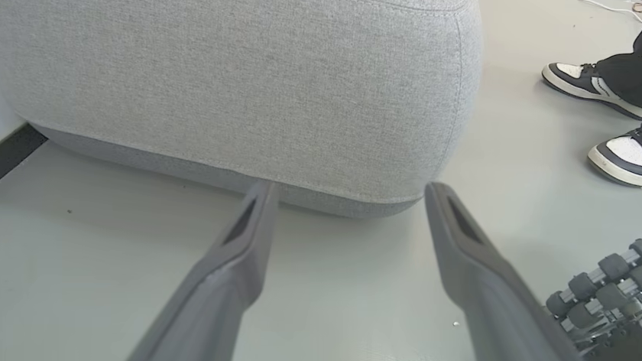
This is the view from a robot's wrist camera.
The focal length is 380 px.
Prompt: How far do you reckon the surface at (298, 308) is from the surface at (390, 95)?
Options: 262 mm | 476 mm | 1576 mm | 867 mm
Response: 262 mm

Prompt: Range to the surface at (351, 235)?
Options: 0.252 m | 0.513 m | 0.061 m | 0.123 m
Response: 0.513 m

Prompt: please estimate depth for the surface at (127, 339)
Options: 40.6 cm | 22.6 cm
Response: 40.6 cm

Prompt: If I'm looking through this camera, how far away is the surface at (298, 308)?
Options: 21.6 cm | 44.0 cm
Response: 44.0 cm

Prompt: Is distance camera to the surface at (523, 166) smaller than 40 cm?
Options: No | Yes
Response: No

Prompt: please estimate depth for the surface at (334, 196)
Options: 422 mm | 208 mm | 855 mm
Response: 422 mm

